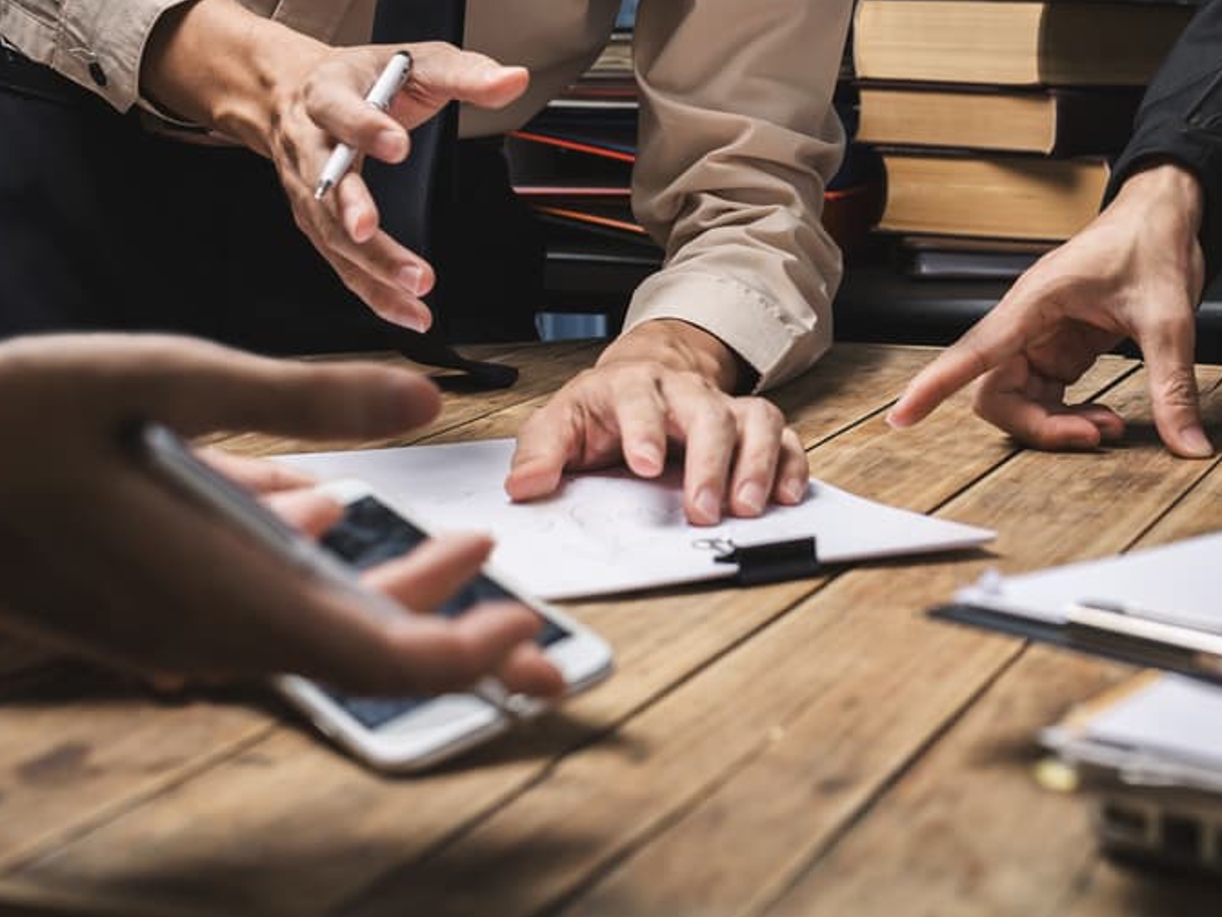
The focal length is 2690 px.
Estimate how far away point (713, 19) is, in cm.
134.8
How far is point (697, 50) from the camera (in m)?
1.354
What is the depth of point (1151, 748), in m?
0.703
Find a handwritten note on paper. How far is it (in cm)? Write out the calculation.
Position in the image: (617, 521)
Edge pixels: (290, 461), (993, 537)
Span in the image = sqrt((993 - 290)**2 + (537 - 461)**2) = 707 px
True span ~ 25.4 cm
Depth = focal length * true span / span in the image = 2690 * 25.4 / 707 = 96.6 cm
